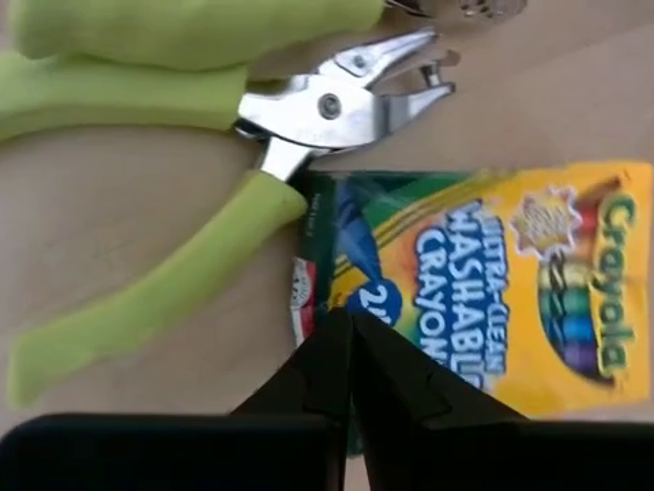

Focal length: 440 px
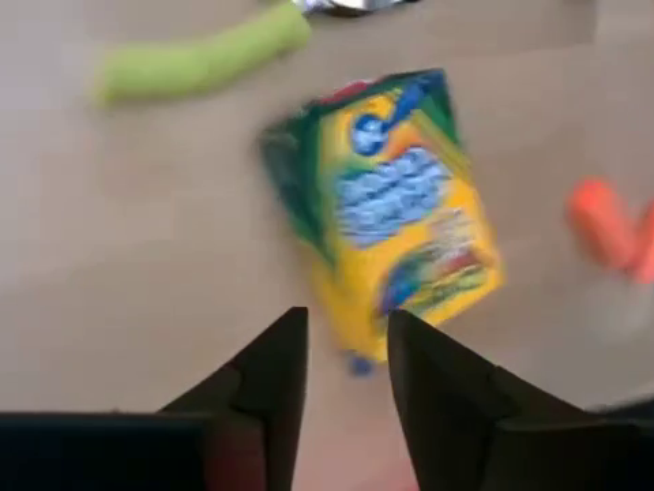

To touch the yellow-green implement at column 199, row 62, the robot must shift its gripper 0.05 meters to the left, 0.06 meters up and 0.06 meters forward.
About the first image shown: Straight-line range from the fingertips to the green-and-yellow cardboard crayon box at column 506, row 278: 0.05 meters.
